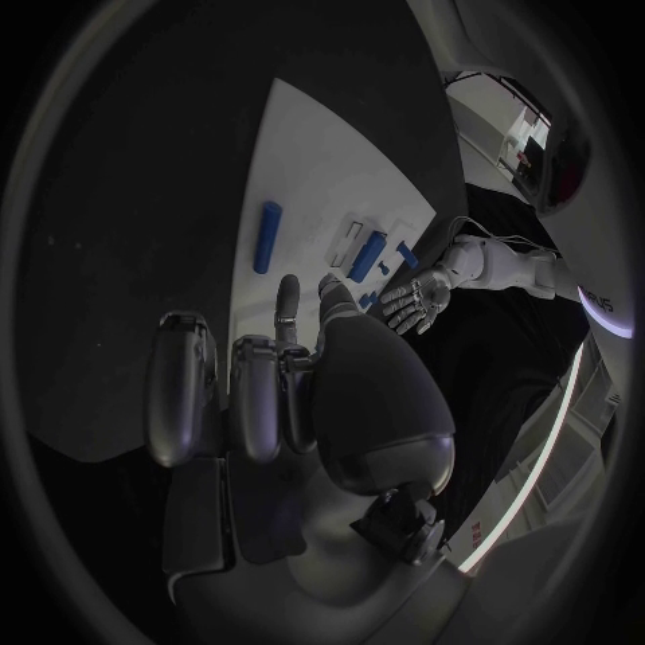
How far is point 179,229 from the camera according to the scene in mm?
95

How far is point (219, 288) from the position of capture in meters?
0.154

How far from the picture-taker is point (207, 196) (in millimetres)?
94

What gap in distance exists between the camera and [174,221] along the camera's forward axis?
9.0 centimetres

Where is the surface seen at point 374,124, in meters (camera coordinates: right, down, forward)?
(0.047, -0.133, 0.112)

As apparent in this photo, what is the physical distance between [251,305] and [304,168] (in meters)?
0.123

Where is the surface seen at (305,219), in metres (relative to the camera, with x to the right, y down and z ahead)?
(-0.011, -0.073, 0.150)

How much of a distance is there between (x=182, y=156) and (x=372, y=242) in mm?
192

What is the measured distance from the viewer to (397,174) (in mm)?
170

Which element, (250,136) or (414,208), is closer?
(250,136)

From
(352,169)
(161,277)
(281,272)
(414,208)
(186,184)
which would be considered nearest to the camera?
(186,184)

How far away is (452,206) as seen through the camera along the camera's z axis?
34.9 centimetres

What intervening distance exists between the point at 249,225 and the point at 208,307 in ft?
0.267

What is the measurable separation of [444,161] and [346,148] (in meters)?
0.223

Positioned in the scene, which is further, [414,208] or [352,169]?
[414,208]

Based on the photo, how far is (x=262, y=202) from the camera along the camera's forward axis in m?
0.116

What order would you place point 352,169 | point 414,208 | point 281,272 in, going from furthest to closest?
point 414,208
point 281,272
point 352,169

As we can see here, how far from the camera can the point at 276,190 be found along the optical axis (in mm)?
115

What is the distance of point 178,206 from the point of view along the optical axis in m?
0.085

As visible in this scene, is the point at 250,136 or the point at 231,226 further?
the point at 231,226

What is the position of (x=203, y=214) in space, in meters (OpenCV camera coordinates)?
(-0.078, -0.059, 0.100)

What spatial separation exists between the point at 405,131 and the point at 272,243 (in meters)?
0.163

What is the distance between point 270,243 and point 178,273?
78mm
